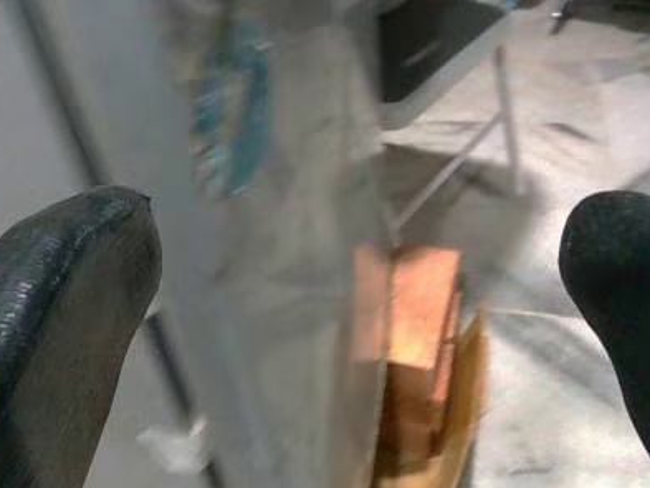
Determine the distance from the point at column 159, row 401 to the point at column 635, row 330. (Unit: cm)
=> Approximately 27.5 centimeters
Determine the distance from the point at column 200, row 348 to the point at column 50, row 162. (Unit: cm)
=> Approximately 10.6 centimeters
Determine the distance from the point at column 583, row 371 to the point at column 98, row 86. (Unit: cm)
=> Approximately 92.9 centimeters
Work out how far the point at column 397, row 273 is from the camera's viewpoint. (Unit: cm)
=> Approximately 89.4 centimeters
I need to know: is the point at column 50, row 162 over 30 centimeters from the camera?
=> Nope
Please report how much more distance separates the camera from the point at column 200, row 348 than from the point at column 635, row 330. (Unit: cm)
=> Approximately 21.1 centimeters
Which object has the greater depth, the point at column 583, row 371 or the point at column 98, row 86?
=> The point at column 583, row 371
